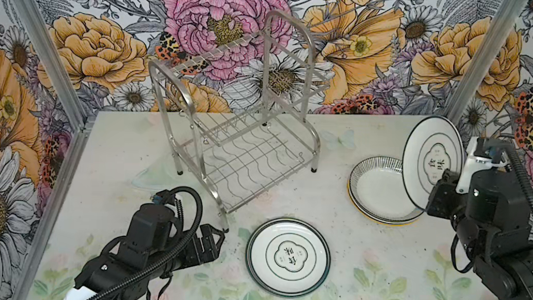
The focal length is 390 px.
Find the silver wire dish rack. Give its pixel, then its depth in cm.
(245, 133), 76.6 cm
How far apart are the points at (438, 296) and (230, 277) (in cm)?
47.4
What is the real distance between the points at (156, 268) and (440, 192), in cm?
44.7
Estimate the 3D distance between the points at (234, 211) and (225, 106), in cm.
41.2
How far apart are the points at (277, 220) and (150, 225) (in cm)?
45.2
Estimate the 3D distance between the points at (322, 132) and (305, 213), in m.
0.308
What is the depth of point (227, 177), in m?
1.029
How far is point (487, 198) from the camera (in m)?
0.494
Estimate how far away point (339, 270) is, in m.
0.919
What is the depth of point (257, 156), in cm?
107.7
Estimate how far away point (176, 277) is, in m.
0.908
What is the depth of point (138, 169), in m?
1.121
